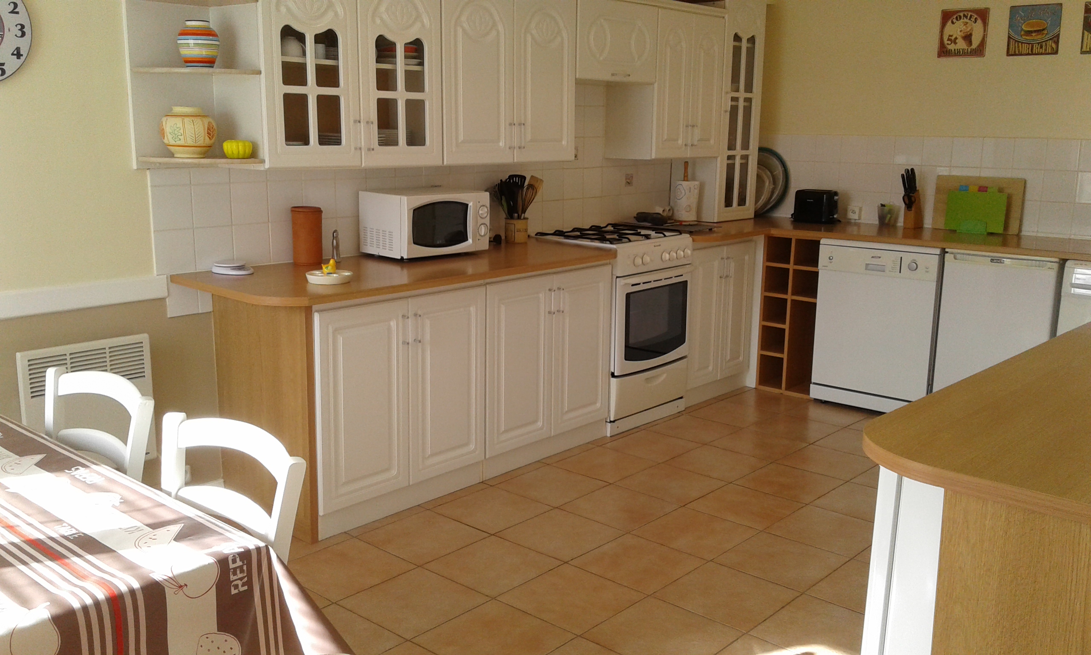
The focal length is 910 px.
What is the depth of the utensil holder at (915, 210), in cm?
504.8
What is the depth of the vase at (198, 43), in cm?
306.7
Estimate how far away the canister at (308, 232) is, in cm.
349.8
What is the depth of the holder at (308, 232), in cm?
349.8
